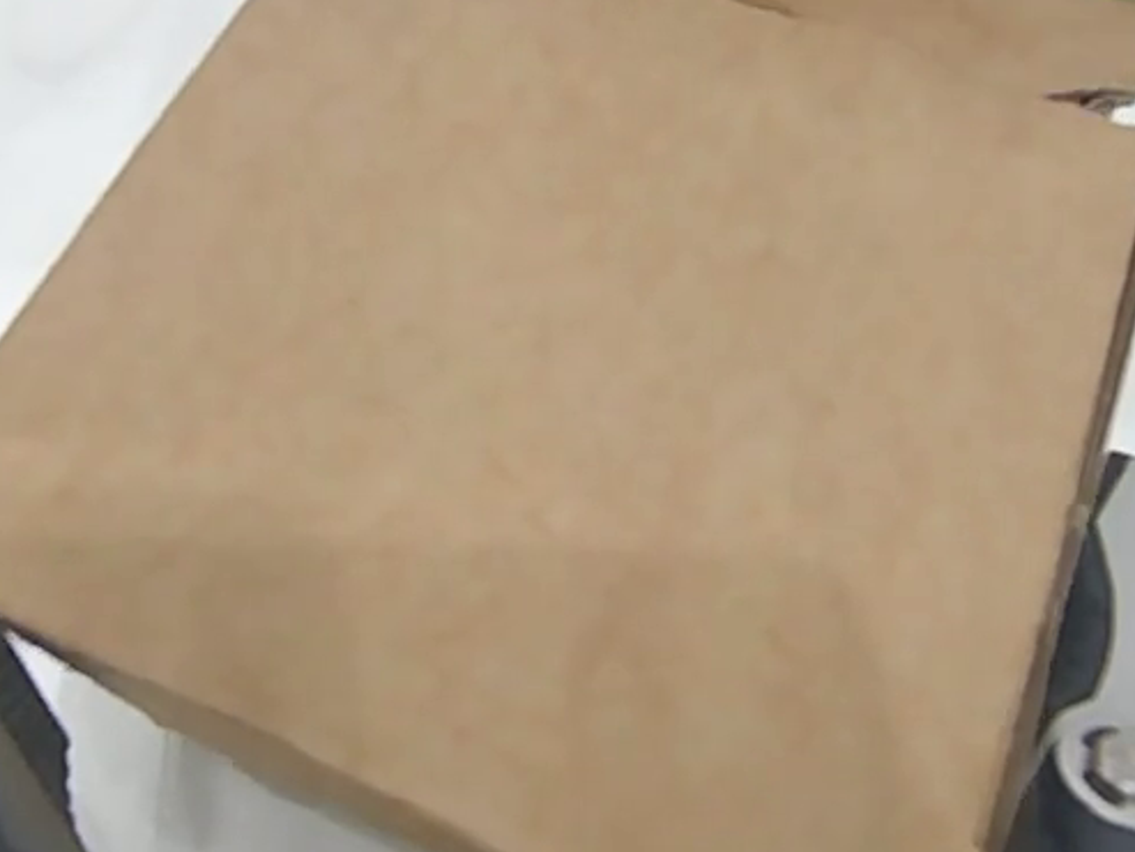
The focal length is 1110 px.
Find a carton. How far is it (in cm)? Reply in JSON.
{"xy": [560, 381], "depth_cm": 9.1}
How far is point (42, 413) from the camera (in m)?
0.089
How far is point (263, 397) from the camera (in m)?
0.090
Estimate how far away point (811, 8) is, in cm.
11.0
